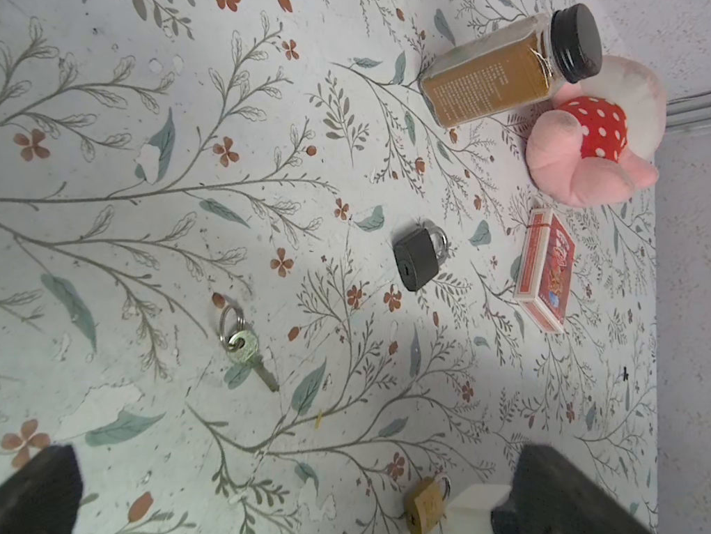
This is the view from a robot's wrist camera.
<question>After mirroring the image horizontally, which of the two has the larger x coordinate, the black padlock at (x=417, y=256) or the ringed key at (x=243, y=348)?</question>
<answer>the ringed key</answer>
<question>Which way, leftward or rightward in the camera's view, must the black padlock at (x=417, y=256) be slid to knock into the ringed key at (x=243, y=348)?</question>
<answer>leftward</answer>
